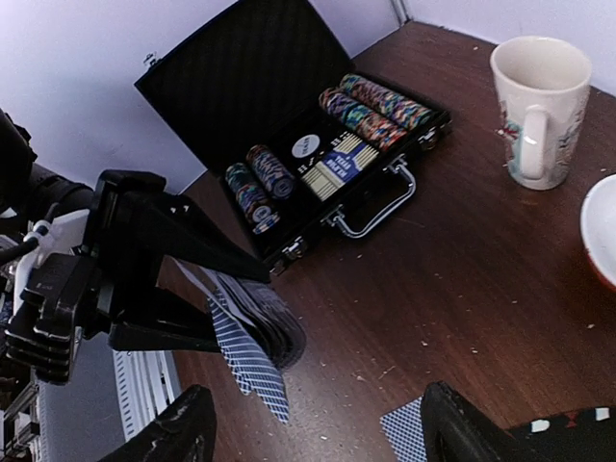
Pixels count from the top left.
The in-plane displacement between the gripper axis and the cream mug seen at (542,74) amounts to 22.1 centimeters to the right and 12.9 centimeters up.
The off-center distance of the white bowl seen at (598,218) from the gripper centerline is 25.5 centimeters to the right.
The forward offset of the cream mug from the gripper's fingertips along the gripper's pointing direction is 21.4 centimeters.
